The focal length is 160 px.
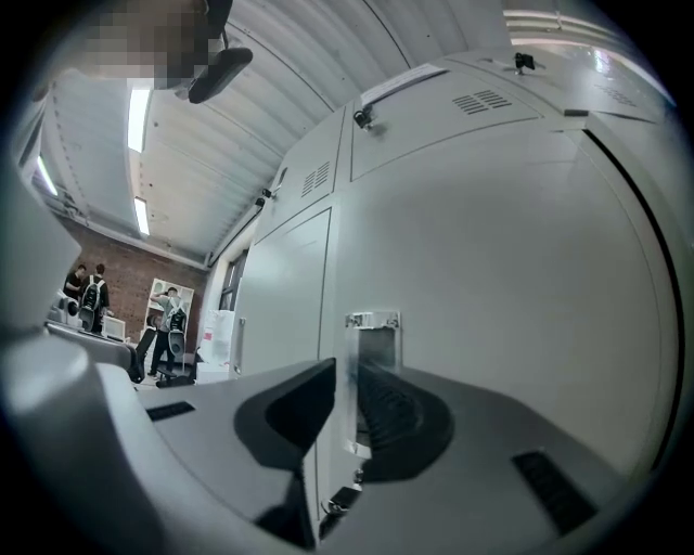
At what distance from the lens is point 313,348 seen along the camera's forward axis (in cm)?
15.6

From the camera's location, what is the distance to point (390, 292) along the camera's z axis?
0.413 feet

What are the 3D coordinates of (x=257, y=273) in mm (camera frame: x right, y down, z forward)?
(-180, -8, 298)

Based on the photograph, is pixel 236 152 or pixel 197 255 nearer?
pixel 236 152

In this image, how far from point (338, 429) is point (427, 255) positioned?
0.538 ft

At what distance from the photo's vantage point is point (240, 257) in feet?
9.938

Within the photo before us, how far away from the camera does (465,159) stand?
0.113 metres

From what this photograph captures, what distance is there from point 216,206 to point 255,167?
1.104 m

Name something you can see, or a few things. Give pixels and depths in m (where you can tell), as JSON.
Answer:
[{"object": "door", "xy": [521, 272]}, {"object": "handle", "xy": [374, 322], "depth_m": 0.130}]

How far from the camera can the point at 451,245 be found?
4.21 inches

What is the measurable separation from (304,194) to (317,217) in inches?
3.74

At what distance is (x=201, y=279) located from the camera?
324.8 cm

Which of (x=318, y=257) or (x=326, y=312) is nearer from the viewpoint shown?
(x=326, y=312)

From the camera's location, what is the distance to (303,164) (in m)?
0.353

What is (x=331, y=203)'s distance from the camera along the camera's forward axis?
0.703 feet

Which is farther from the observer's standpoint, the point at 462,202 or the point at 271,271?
the point at 271,271

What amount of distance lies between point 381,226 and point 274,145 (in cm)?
195.4

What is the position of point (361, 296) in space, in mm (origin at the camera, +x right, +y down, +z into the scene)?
(11, 16, 141)
